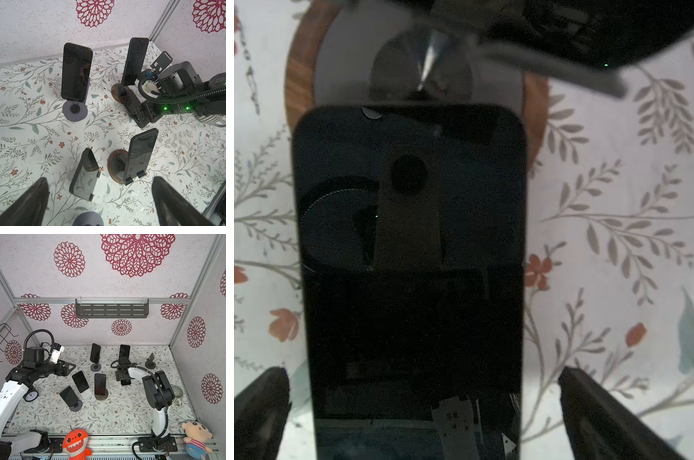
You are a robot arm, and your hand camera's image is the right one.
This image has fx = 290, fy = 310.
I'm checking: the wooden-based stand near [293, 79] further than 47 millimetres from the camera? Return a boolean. True
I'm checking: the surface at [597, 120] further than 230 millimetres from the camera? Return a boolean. False
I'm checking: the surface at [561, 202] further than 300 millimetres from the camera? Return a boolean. False
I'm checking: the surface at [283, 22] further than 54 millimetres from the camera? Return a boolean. True
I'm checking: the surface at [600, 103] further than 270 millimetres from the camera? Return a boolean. False
